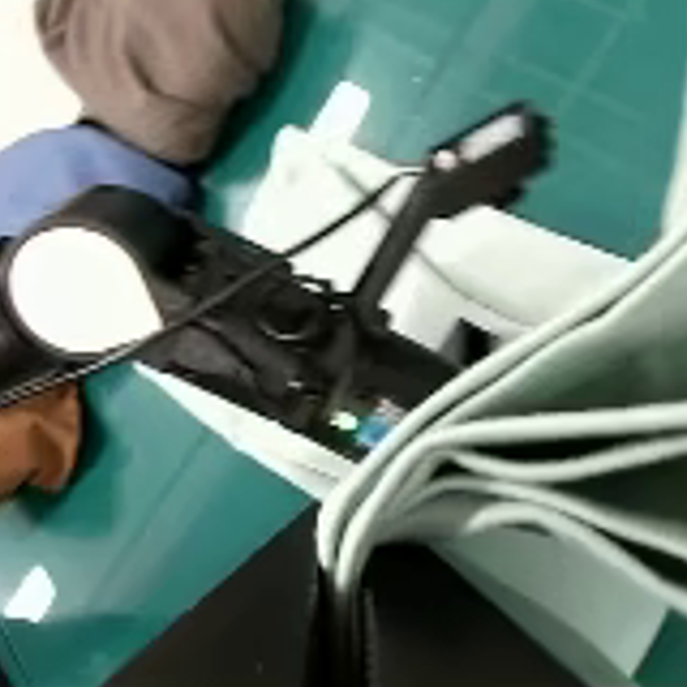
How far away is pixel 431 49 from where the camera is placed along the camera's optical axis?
1.977 feet

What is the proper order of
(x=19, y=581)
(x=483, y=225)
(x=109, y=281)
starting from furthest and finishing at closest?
(x=19, y=581) > (x=483, y=225) > (x=109, y=281)

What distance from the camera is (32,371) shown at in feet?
1.31

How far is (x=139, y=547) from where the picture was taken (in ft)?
2.17

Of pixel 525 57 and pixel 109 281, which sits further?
pixel 525 57

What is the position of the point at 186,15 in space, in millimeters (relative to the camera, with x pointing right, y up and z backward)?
(-103, 216, -652)

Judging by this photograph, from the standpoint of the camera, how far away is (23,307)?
0.38m

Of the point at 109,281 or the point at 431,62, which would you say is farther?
the point at 431,62

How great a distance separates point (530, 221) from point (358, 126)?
155 millimetres

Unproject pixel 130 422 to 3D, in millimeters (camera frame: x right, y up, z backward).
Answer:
(-152, -57, -696)

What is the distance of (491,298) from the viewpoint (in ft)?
1.61

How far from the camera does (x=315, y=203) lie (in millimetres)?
628

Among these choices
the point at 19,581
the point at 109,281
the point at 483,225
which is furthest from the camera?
the point at 19,581

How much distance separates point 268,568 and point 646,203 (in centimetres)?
39.8

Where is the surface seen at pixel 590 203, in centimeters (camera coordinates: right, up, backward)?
(12.3, 7.0, -50.4)

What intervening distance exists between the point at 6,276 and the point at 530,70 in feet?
1.03

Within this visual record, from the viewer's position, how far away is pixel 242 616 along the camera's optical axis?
0.391 ft

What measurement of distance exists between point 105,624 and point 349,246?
31.3 centimetres

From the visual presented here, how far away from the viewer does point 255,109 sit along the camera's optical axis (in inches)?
27.30

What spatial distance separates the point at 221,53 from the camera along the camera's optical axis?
0.65 metres

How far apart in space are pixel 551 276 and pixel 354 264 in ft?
0.44

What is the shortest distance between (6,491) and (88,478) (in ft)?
0.19

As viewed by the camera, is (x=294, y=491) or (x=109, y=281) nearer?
(x=109, y=281)
